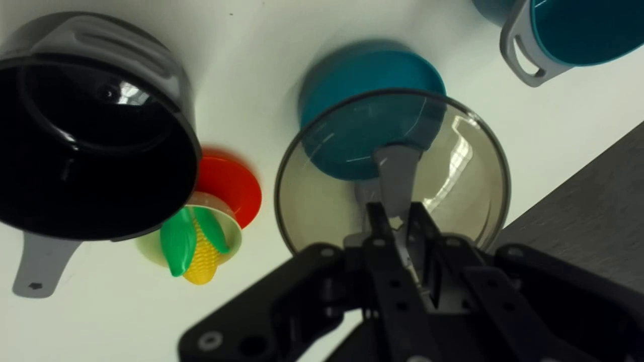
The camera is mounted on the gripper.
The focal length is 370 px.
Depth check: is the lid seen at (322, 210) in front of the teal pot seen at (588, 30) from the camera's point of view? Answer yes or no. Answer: yes
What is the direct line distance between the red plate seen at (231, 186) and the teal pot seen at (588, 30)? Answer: around 10.7 inches
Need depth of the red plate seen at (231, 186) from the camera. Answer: around 12.0 inches
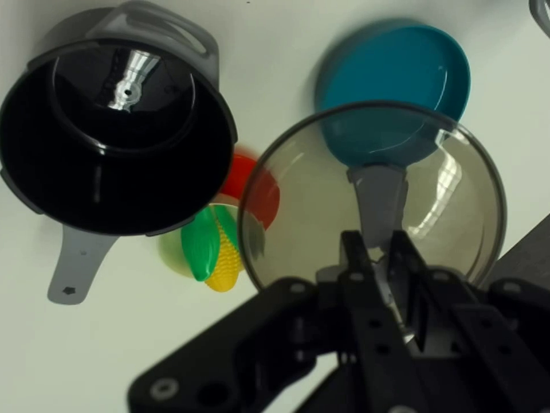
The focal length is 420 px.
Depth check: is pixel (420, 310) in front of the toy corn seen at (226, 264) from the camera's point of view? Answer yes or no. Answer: yes
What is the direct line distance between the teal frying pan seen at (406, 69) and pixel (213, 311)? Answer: around 11.5 inches
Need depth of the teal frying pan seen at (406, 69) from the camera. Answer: around 12.1 inches
